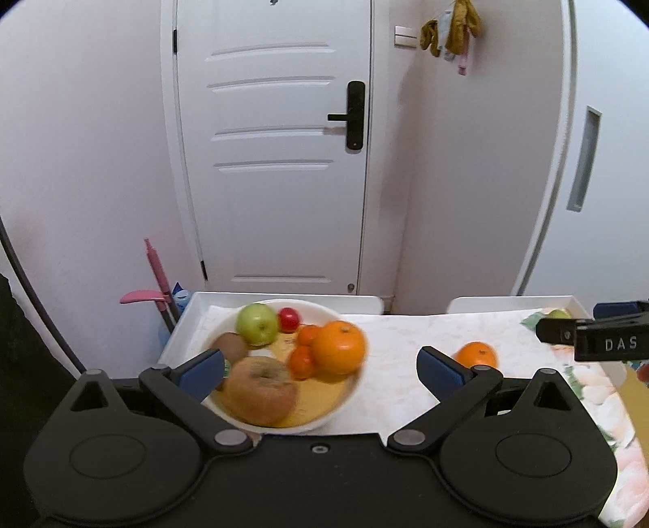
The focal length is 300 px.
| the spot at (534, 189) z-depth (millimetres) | 413 |
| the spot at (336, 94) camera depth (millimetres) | 971 |
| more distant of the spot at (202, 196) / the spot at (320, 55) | spot at (202, 196) |
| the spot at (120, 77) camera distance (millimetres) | 639 |
